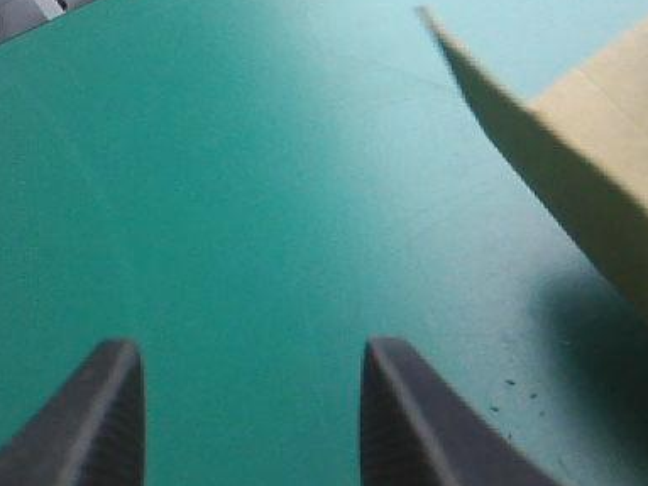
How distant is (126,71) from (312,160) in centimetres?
20.6

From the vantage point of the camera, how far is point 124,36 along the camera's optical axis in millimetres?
658

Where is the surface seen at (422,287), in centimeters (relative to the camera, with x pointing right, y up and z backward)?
(4.8, -2.2, -42.6)

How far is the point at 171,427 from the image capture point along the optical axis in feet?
1.39

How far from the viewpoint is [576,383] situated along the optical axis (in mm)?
374

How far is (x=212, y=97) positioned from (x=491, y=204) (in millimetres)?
223

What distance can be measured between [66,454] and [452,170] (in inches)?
15.55

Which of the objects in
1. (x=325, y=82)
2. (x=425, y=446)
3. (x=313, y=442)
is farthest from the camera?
(x=325, y=82)

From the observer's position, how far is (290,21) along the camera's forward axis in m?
0.59

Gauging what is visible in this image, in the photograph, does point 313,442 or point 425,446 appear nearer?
point 425,446

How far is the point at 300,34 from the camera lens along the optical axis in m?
0.58

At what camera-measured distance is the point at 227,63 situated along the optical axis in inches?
23.20

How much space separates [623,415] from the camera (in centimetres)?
36.0

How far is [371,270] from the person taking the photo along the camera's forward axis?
0.44 meters

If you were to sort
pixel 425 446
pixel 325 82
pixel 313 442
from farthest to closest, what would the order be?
pixel 325 82
pixel 313 442
pixel 425 446

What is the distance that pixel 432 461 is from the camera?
0.286 ft

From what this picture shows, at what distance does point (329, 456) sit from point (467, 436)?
0.31 meters

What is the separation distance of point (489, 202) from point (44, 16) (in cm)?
272.3

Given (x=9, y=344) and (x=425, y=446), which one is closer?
(x=425, y=446)

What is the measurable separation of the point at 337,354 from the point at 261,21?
0.961 ft

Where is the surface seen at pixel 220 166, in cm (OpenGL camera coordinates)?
(-6.6, 4.8, -52.7)

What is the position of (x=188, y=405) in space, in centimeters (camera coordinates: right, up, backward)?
(-6.9, -8.3, -42.9)
